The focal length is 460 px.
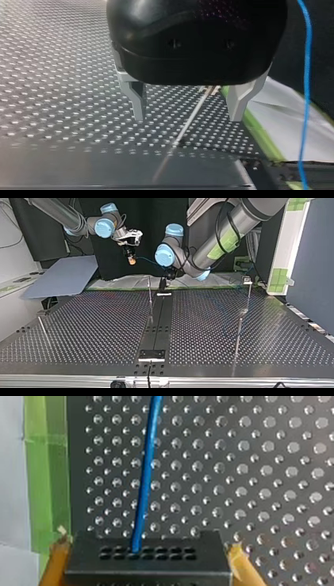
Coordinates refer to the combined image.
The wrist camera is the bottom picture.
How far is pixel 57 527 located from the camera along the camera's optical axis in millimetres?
479

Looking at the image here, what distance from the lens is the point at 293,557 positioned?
40.3 centimetres

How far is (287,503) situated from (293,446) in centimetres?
4.8

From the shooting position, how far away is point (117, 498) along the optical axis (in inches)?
17.68

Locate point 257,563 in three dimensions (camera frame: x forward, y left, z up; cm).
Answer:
(41.5, -8.0, -6.4)

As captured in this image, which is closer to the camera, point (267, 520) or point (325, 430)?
point (325, 430)

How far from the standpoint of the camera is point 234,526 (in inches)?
16.33

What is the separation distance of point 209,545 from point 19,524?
1.348ft

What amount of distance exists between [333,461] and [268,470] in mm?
51

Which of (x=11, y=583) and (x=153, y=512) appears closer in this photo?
(x=153, y=512)

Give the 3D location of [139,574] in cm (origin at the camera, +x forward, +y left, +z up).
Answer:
(11.1, 0.7, -2.0)

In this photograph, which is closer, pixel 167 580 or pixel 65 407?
pixel 167 580

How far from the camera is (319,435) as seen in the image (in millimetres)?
378

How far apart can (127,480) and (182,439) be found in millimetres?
68

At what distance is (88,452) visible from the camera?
0.451 metres

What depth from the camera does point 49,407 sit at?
45.7 centimetres

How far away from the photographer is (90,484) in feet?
1.498
